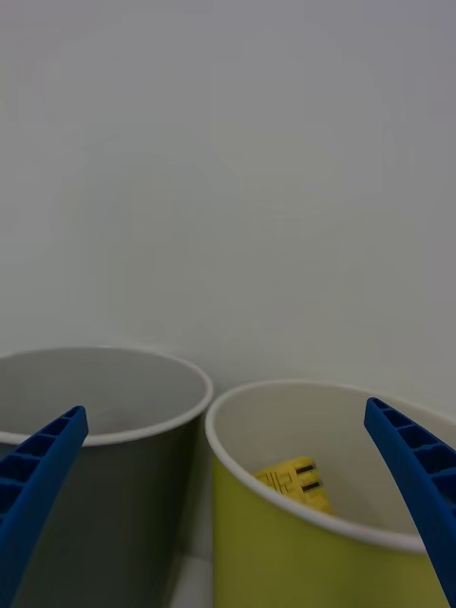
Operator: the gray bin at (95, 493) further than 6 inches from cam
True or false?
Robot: true
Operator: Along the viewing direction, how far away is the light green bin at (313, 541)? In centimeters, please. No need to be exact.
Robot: Along the camera's viewing axis, the light green bin at (313, 541) is 18 centimeters out.
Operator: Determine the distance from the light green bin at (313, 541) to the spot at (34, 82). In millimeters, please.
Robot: The spot at (34, 82) lies at a distance from the light green bin at (313, 541) of about 470 millimeters.
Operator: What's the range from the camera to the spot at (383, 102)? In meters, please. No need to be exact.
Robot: The camera is separated from the spot at (383, 102) by 0.31 meters.
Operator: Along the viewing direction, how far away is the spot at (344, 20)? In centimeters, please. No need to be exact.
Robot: The distance from the camera to the spot at (344, 20) is 31 centimeters.
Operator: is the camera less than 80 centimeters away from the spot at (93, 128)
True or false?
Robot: true
